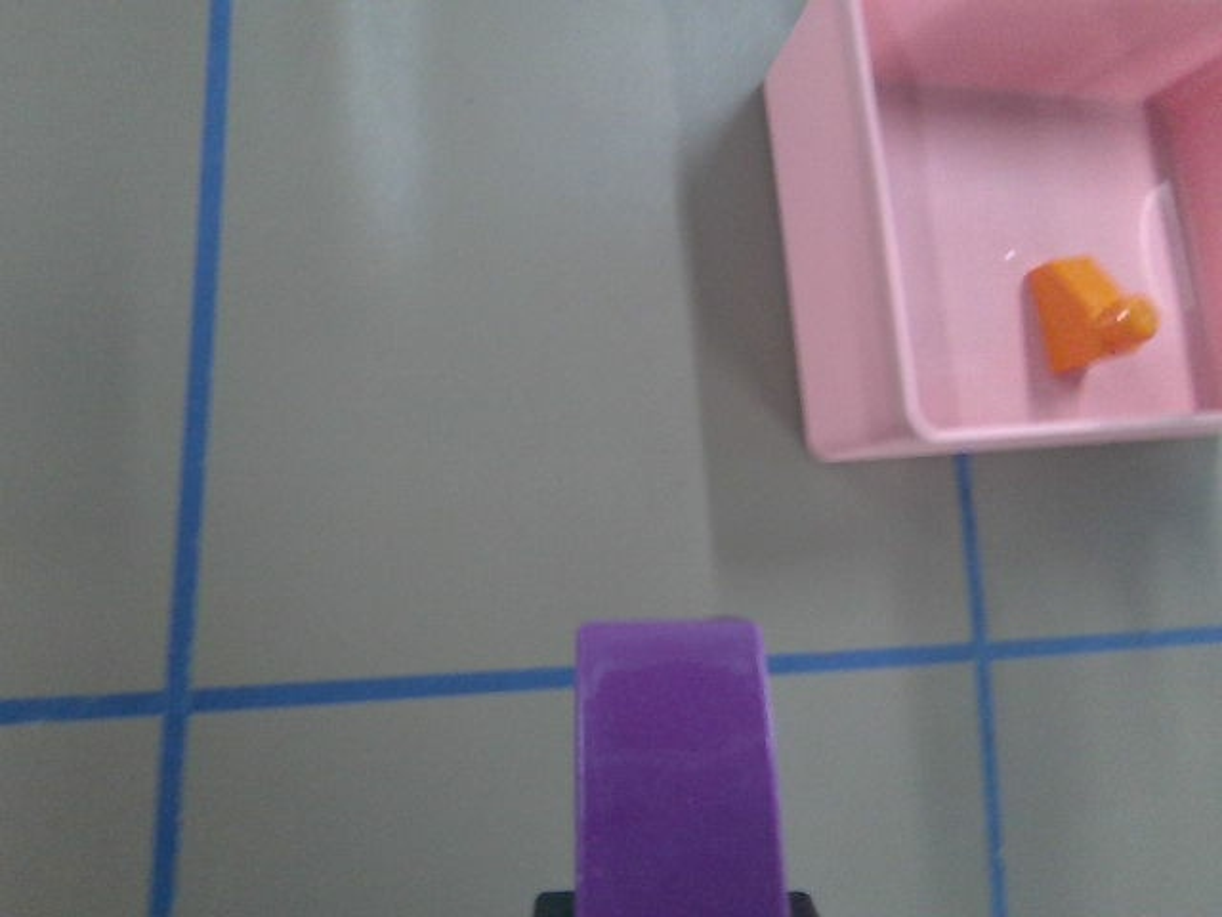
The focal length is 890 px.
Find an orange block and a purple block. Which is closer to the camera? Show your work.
Orange block: pixel (1093, 323), depth ≈ 48.6 cm
Purple block: pixel (676, 763), depth ≈ 13.2 cm
Depths: 13.2 < 48.6
Closer to the camera: purple block
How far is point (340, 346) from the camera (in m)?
0.436
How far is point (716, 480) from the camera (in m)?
0.481
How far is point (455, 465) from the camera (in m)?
0.443
